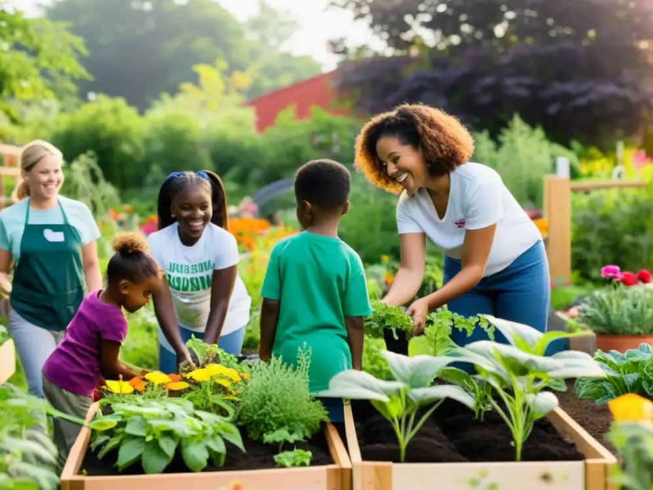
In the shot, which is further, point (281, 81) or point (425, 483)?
point (281, 81)

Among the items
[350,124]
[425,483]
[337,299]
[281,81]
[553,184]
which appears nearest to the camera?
[425,483]

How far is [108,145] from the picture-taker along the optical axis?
18.3 meters

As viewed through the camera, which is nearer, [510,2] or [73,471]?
[73,471]

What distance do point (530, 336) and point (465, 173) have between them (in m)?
1.02

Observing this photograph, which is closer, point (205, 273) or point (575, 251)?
point (205, 273)

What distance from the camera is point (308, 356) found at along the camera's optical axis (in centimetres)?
292

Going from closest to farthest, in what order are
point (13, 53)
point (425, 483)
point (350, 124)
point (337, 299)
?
point (425, 483) → point (337, 299) → point (13, 53) → point (350, 124)

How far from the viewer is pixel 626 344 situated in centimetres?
571

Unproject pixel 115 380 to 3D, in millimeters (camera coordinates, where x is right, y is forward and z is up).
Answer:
(-820, 3332, -525)

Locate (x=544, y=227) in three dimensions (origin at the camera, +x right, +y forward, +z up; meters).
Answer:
(2.15, 8.46, 0.18)

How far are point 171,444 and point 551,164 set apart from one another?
9.47 meters

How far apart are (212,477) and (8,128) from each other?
59.6 ft

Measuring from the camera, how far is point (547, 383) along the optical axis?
262 cm

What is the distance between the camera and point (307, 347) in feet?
9.73

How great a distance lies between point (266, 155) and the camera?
64.0 ft

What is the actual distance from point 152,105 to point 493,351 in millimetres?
50587

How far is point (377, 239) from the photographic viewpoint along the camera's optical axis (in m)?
8.37

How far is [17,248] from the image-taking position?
430 centimetres

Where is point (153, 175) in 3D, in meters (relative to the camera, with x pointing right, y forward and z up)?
(-3.65, 18.13, 1.46)

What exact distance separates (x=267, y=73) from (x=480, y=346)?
209 feet

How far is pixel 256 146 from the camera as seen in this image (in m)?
20.0

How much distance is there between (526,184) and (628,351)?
6965 millimetres
